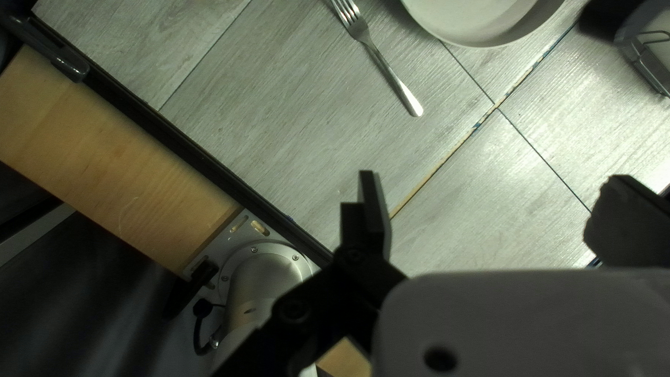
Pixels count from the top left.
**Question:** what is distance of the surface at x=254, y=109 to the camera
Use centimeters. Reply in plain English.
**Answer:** The range from the camera to the surface at x=254, y=109 is 45.3 centimeters.

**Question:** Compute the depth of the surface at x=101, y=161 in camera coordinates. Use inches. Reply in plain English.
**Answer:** The z-distance from the camera to the surface at x=101, y=161 is 17.6 inches.

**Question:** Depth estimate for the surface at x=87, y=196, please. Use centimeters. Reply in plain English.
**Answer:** Looking through the camera, the surface at x=87, y=196 is about 45.6 centimeters away.

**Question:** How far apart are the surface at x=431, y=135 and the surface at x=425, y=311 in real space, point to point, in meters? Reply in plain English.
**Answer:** The surface at x=431, y=135 and the surface at x=425, y=311 sit about 0.447 meters from each other.

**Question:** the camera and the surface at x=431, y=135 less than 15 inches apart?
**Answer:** no

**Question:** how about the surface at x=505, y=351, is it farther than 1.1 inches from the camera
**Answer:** yes

